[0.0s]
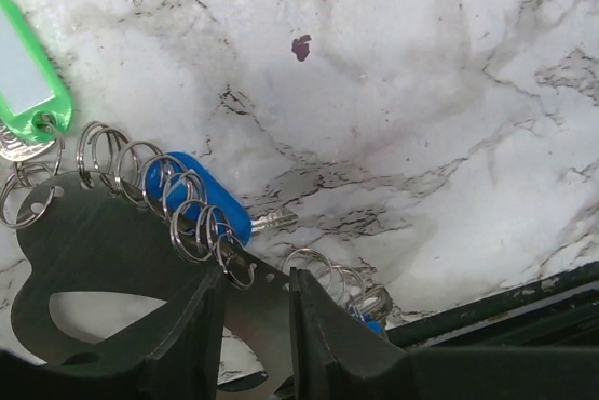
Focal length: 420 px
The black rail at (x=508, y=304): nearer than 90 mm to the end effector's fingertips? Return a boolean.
False
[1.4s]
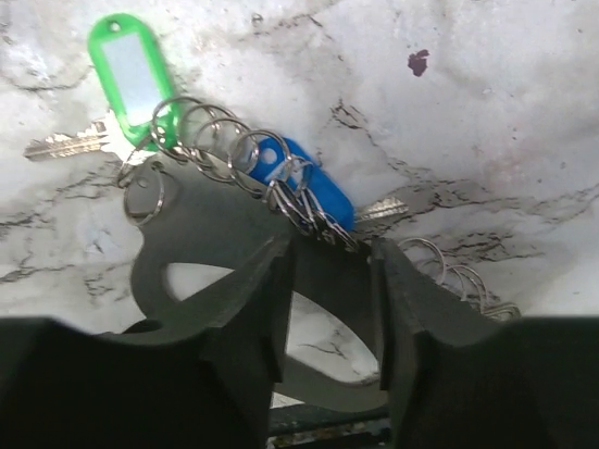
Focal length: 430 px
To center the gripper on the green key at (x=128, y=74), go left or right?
That's left.
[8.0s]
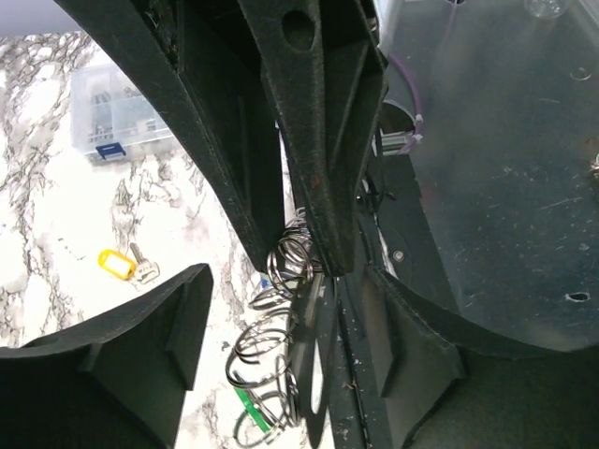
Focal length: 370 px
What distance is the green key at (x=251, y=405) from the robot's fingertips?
My estimate: 244 mm.
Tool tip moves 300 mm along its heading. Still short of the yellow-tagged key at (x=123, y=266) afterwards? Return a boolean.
False
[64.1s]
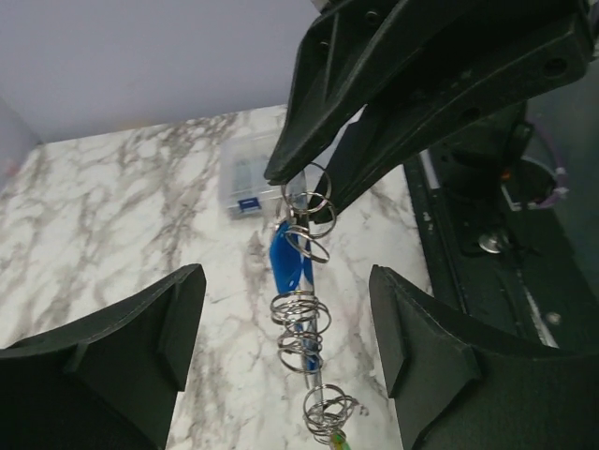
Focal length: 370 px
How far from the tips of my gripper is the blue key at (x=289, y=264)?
Roughly 21 mm.
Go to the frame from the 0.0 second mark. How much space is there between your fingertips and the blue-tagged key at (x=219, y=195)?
Looks like 36 mm.
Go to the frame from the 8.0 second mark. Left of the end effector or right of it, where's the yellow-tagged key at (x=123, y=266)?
It's left for the yellow-tagged key at (x=123, y=266).
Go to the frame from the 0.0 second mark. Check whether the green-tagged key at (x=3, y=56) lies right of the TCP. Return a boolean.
False
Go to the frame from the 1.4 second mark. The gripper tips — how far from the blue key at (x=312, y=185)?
That's about 26 mm.
